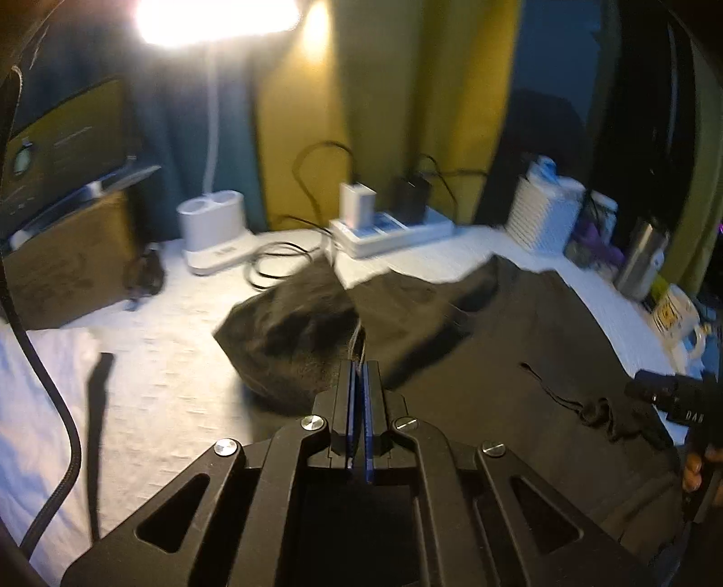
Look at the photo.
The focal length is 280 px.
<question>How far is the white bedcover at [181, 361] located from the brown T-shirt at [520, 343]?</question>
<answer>13.3 in</answer>
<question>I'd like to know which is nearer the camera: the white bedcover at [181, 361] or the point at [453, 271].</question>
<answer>the white bedcover at [181, 361]</answer>
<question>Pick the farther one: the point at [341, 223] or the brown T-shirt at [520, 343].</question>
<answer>the point at [341, 223]</answer>
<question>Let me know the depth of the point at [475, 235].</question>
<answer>17.8 in</answer>
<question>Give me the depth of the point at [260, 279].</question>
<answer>12.3 in</answer>
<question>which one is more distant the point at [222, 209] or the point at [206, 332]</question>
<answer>the point at [222, 209]</answer>
